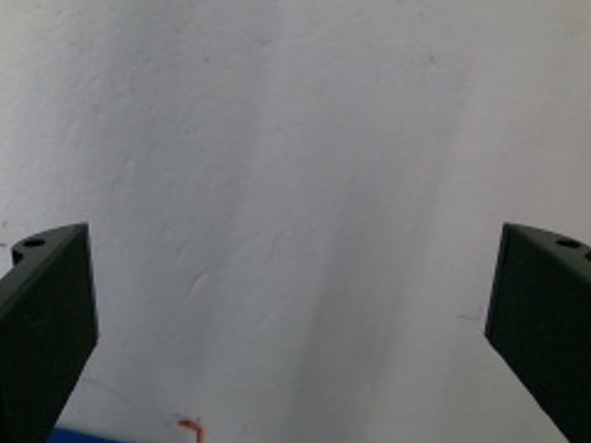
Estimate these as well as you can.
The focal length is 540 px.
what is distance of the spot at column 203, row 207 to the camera 17.7 cm
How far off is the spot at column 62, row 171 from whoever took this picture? 17.6 cm
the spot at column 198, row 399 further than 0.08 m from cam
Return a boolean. True
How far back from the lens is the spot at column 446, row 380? 18.2 cm
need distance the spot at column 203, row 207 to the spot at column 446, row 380 10.0 cm
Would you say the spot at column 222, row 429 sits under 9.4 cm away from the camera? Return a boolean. False
